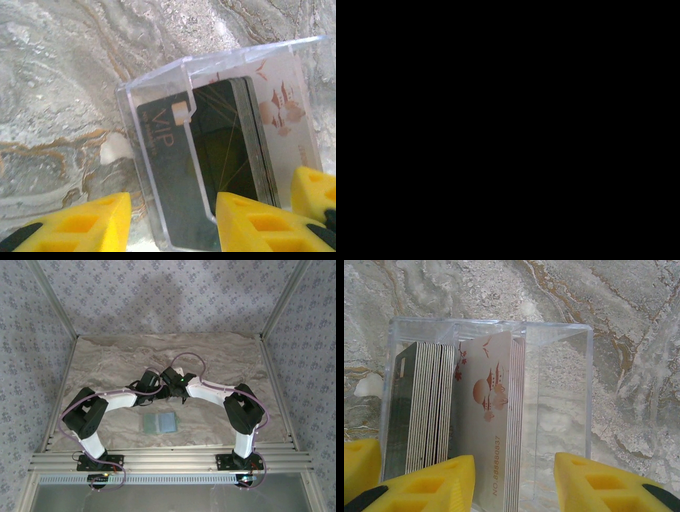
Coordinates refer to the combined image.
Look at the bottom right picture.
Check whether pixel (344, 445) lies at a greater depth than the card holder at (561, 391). No
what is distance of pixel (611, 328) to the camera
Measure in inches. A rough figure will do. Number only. 7
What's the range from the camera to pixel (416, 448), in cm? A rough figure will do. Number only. 9
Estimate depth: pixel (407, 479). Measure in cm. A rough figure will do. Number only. 7
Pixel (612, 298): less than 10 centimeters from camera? No
